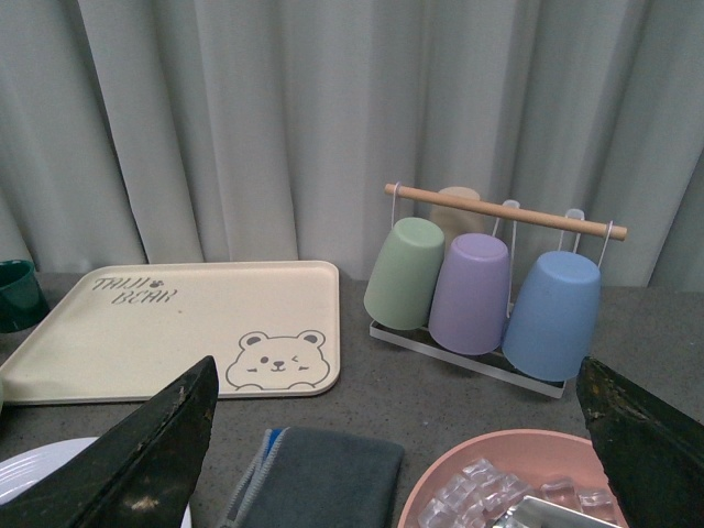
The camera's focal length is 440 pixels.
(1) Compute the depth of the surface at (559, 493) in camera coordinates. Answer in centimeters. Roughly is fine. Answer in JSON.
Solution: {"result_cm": 30}
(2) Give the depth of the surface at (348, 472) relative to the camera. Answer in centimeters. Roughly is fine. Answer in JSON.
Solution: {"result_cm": 37}
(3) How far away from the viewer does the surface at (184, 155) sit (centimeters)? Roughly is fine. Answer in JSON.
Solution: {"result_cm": 60}
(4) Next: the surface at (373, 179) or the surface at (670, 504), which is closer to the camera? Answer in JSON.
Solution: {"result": "surface at (670, 504)"}
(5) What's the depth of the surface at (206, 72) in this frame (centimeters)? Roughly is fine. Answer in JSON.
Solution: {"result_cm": 51}
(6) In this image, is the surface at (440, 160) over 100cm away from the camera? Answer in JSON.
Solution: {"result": false}
